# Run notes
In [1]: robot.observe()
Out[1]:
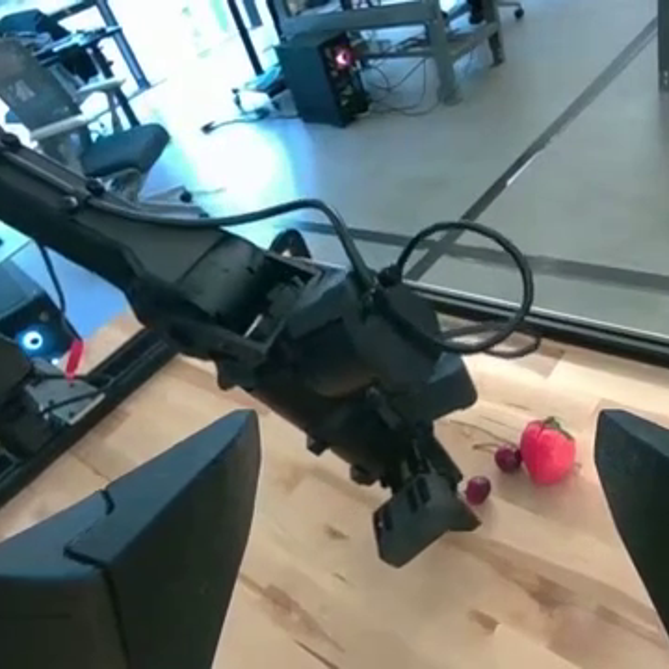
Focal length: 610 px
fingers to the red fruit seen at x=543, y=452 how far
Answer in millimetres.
~392 mm.
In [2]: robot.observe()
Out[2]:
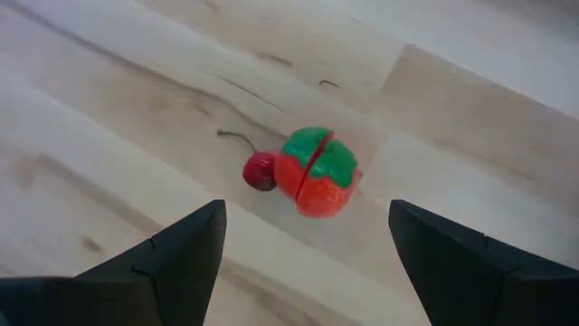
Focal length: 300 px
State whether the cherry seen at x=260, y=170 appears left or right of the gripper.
Left.
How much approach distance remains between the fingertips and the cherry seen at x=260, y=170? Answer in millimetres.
~64 mm.
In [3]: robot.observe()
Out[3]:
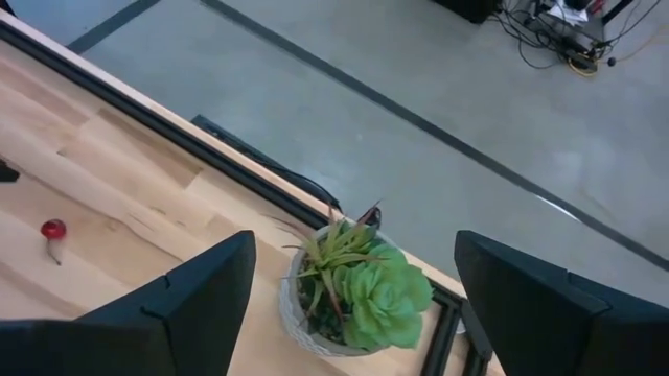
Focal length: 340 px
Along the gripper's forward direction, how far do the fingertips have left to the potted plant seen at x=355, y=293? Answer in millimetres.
~155 mm.
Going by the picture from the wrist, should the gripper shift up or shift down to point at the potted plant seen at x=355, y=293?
Down.
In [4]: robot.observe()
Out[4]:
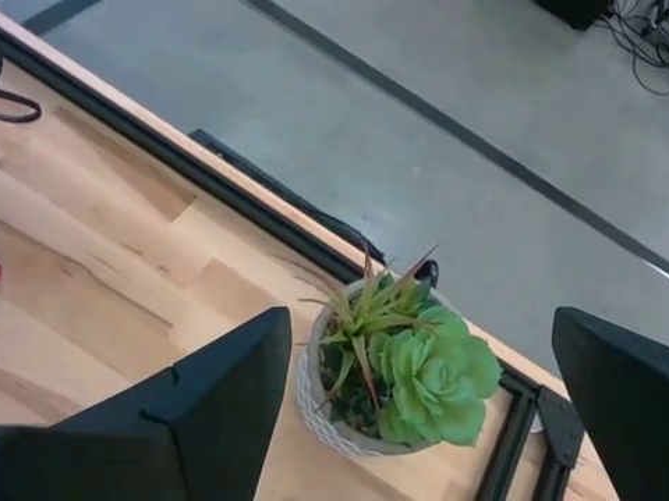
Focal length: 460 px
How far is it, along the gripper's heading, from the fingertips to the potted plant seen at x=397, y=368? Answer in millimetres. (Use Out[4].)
~155 mm.
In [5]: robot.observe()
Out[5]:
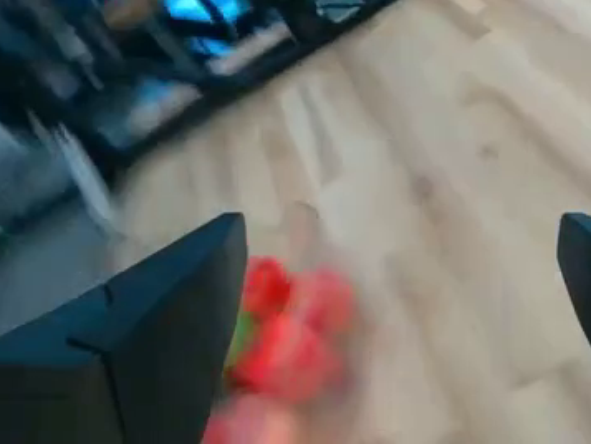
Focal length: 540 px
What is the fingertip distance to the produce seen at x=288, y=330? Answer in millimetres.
~292 mm.
